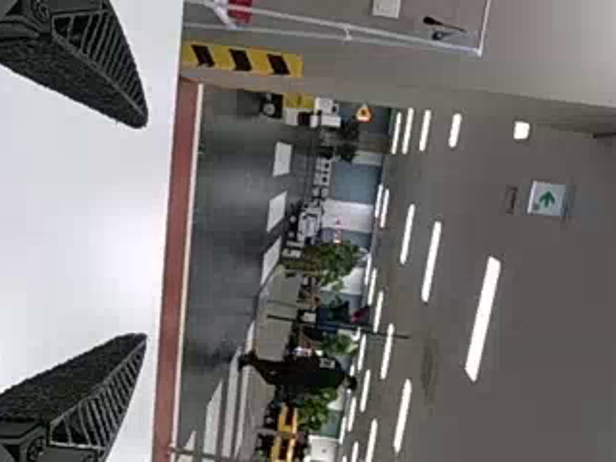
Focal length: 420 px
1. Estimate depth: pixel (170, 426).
3.44 m
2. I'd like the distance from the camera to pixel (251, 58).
2.03 m
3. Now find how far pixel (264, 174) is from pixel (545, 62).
4.54 m
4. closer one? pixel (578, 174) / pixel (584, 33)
pixel (584, 33)
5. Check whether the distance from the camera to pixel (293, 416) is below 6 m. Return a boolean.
false
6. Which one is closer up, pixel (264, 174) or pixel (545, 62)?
pixel (545, 62)
